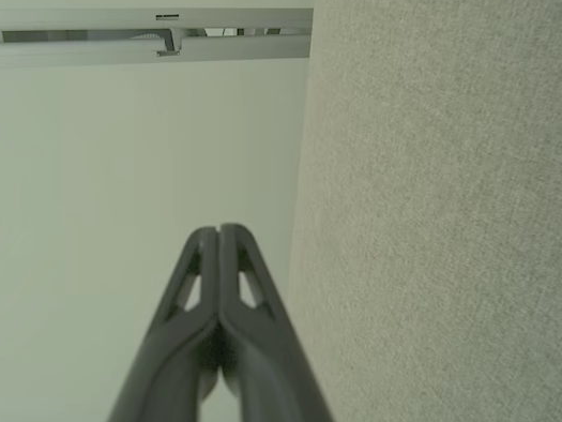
Tell me how far it is between the point at <102, 365> and the point at <452, 285>. [mm] Digits only.
Answer: 1011
Tell me how far into the scene the point at <102, 365> sits, measured from the camera. [mm] Digits only.
Answer: 1105
Work out whether the point at <215, 8> or the point at <319, 53> is the more distant one.
Answer: point at <215, 8>
Is the point at <339, 13> out past 210mm from the camera?
Answer: Yes.
Please determine how far apart the point at <226, 180> and the point at <215, 8> are. [mm] Digits only.
Answer: 297
What distance separates the point at <452, 285> from the camera in mm? Digits only.
Answer: 258
Guess how far the point at <226, 180> is from the lens. [mm] Digits only.
Answer: 945
